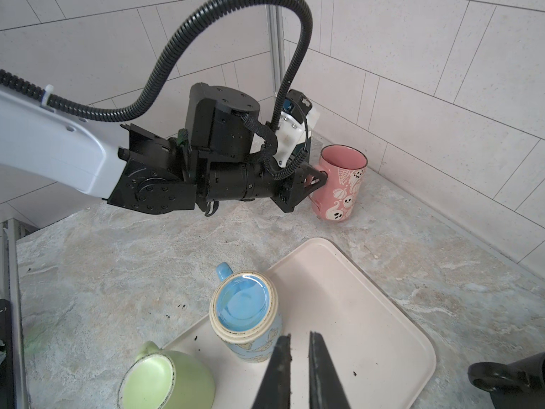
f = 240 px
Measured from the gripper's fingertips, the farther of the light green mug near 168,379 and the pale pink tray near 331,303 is the pale pink tray.
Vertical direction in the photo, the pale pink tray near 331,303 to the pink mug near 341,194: up.
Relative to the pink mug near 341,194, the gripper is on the left.
